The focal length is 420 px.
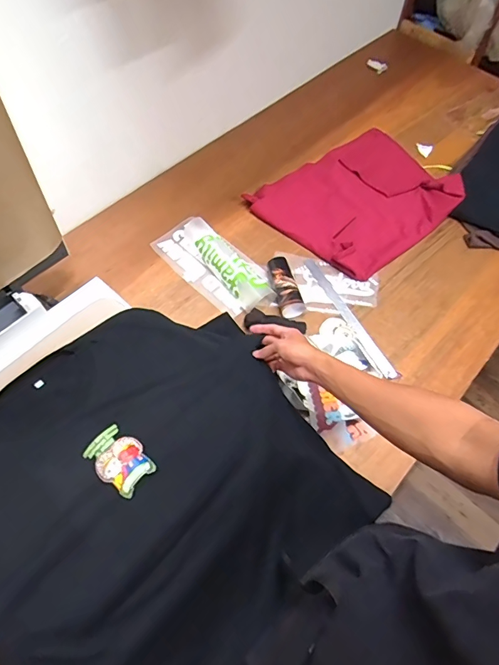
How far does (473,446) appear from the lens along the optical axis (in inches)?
17.19

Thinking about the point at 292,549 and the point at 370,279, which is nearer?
the point at 292,549

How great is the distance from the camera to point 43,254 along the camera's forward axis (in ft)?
2.601

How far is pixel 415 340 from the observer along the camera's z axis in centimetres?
91.7

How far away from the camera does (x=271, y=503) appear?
0.715 m

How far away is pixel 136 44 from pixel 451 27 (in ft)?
3.753

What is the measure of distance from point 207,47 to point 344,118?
47.9 cm

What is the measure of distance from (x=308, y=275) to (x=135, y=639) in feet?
2.433

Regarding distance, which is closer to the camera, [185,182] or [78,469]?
[78,469]

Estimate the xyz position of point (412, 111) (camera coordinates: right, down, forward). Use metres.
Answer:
(0.482, -0.651, 1.230)

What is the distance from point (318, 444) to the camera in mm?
748

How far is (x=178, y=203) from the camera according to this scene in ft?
3.463

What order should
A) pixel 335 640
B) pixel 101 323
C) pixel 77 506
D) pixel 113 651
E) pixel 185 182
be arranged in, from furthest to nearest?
pixel 185 182 → pixel 101 323 → pixel 77 506 → pixel 113 651 → pixel 335 640

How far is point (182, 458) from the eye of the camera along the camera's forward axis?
73.0cm

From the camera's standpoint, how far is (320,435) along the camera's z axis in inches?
30.26

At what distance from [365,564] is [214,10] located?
1016mm

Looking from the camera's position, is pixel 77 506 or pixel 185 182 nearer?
pixel 77 506

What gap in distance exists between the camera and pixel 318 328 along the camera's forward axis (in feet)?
2.960

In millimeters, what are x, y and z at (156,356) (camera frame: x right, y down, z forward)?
(-168, 44, 759)

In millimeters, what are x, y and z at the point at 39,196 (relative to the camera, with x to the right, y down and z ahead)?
(-349, -226, 699)

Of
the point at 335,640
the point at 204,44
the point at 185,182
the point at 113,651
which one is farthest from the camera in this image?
the point at 185,182

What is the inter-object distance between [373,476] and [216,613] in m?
0.346
